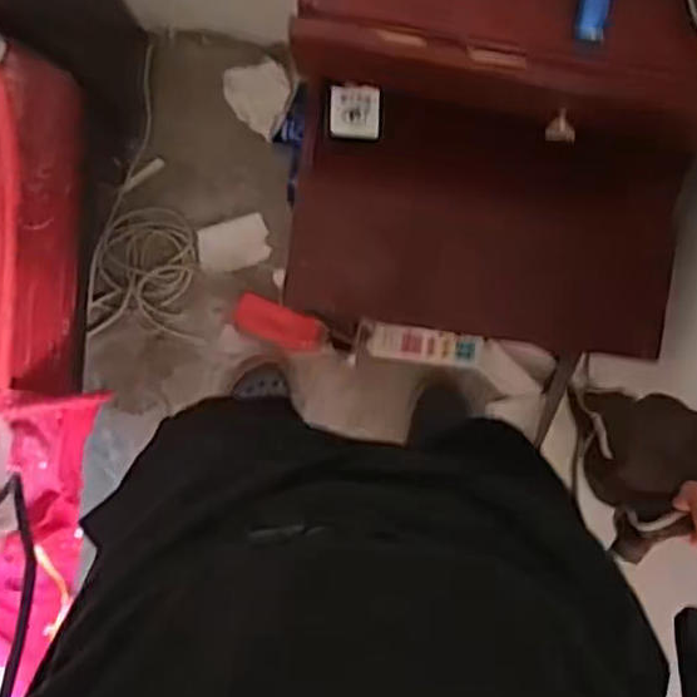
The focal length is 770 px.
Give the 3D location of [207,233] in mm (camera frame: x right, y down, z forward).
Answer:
(-209, -174, 1214)

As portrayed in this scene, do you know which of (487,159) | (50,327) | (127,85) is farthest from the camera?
(127,85)

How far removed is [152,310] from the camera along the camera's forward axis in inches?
47.78

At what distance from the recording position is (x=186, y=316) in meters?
1.223

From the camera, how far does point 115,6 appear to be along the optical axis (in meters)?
1.087

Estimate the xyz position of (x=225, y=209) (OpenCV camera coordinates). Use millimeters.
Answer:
(-186, -214, 1231)

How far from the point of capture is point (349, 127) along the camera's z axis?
790mm

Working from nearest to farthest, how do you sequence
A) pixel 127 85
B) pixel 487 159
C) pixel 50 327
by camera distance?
pixel 487 159 < pixel 50 327 < pixel 127 85

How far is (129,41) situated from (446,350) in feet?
2.070

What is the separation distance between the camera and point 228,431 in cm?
49.6

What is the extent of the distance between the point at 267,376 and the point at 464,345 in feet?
1.005

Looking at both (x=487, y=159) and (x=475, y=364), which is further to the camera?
(x=475, y=364)

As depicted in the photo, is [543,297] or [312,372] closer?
[543,297]

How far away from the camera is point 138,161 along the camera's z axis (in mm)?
1197

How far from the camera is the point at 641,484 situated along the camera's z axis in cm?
59.4

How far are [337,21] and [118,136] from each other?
70.1cm

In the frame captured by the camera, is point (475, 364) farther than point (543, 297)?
Yes

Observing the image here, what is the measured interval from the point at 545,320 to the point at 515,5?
0.400 m

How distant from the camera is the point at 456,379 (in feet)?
3.973

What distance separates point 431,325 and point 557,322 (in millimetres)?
143

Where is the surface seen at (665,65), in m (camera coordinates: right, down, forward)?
(0.242, -0.216, 0.564)

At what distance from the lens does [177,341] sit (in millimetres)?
1228

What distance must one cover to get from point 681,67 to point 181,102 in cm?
82.3
